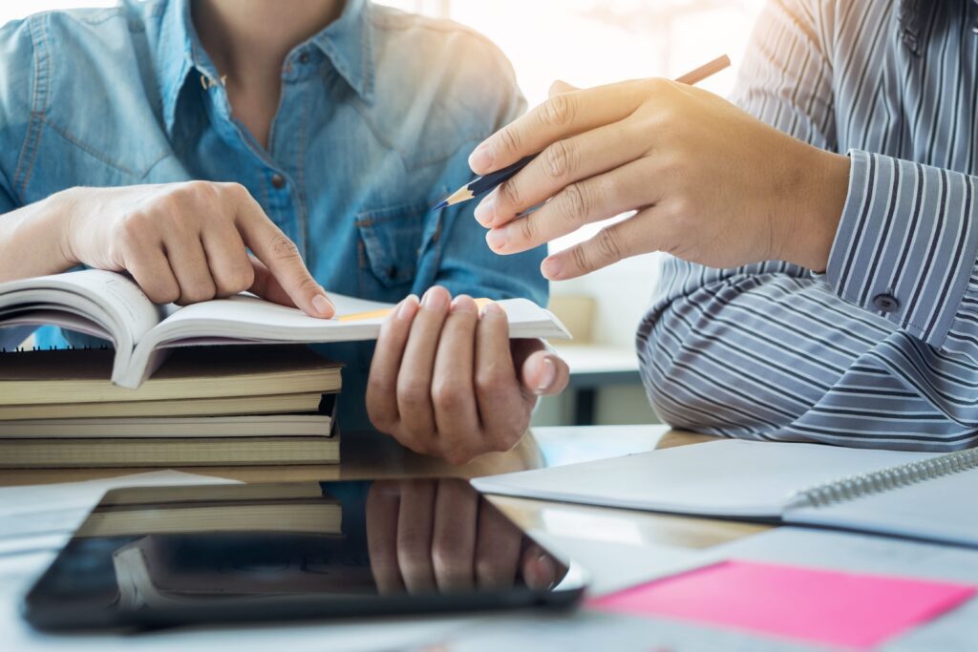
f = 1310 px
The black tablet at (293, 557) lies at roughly 0.464 metres from the camera.
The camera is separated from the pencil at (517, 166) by 0.628 metres.
